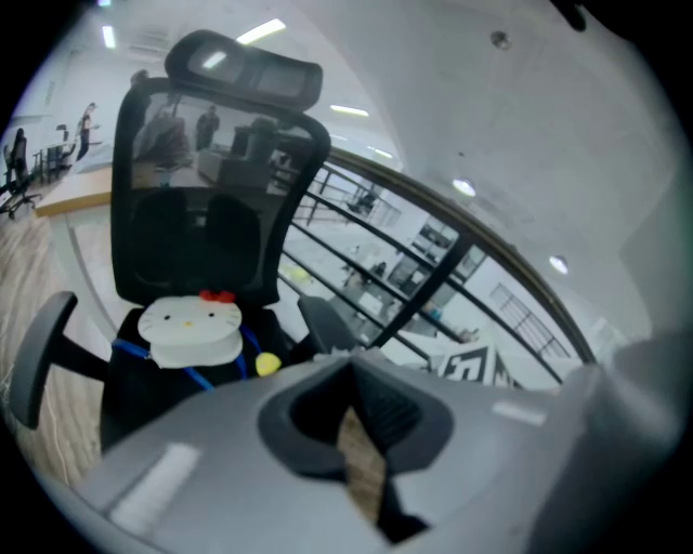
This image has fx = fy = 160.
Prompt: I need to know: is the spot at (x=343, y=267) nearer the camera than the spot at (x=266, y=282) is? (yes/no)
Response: No.

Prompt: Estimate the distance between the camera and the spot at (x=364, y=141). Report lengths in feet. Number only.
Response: 12.4

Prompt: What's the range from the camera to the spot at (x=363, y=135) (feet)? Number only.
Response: 12.0

